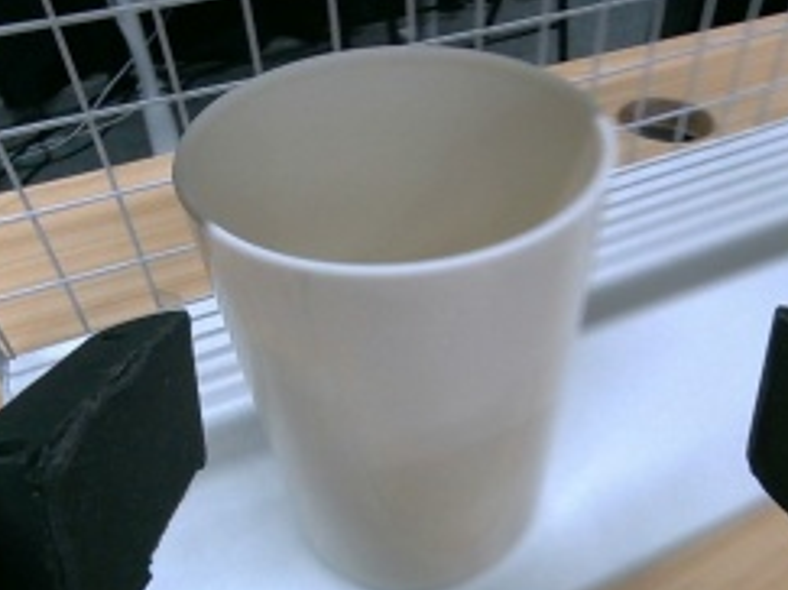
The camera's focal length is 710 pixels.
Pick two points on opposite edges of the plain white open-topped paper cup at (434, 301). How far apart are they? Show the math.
True span ≈ 6.4 cm
Edge pixels: (246, 371), (593, 243)
Apparent span = √((593 - 246)² + (371 - 243)²) = 370 px
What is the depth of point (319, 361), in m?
0.11
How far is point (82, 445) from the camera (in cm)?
7.0
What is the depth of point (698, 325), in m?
0.23
